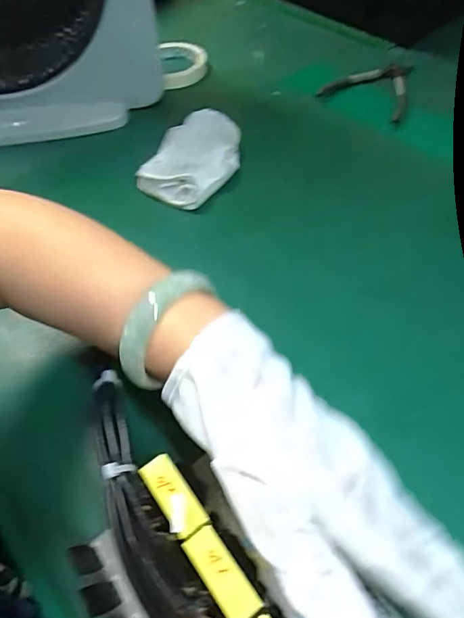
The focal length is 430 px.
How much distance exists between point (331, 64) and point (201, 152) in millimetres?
256

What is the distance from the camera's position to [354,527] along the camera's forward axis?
17.3 cm

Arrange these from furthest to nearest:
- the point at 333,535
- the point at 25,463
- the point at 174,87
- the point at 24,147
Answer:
the point at 174,87 > the point at 24,147 > the point at 25,463 > the point at 333,535

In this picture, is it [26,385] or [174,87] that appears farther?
[174,87]

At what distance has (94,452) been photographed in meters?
0.307

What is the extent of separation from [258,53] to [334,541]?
2.127 feet

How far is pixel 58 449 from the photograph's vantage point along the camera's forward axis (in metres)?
0.317

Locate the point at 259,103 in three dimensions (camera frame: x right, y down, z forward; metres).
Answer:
(0.035, -0.266, 0.551)

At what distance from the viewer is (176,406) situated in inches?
8.30

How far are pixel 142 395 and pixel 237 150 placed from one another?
0.950 feet

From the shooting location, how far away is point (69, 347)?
0.355 meters

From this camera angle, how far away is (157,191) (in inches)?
17.34

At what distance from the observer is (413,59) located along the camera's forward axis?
0.588m

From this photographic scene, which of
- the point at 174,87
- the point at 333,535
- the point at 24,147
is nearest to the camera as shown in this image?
the point at 333,535

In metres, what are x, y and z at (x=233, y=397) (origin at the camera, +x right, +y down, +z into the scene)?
(0.000, 0.040, 0.195)

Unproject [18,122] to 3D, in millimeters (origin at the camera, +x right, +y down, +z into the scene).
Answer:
(-267, -233, 534)

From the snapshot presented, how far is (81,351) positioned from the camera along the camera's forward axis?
0.350 meters

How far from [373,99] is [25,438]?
52.6 cm

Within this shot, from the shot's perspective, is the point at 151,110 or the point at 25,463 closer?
the point at 25,463

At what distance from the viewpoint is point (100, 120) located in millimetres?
512

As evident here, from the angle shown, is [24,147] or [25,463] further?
[24,147]

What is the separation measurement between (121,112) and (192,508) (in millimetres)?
458

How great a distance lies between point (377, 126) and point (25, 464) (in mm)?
497
